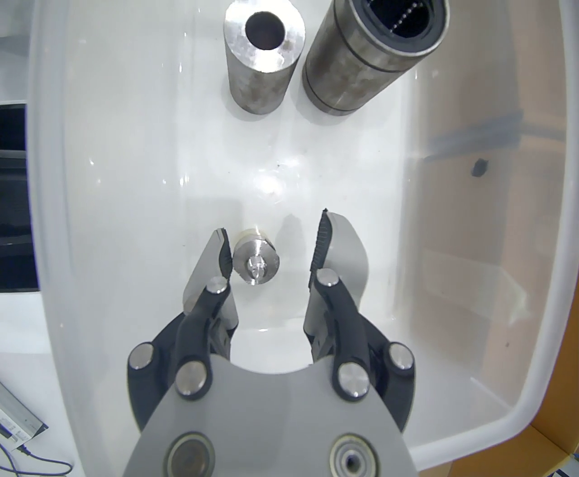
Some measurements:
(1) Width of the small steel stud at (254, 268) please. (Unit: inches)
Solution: 1
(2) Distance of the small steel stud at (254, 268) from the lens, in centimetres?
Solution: 11
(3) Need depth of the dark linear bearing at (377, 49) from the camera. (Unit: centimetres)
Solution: 8
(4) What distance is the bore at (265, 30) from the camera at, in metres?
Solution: 0.10
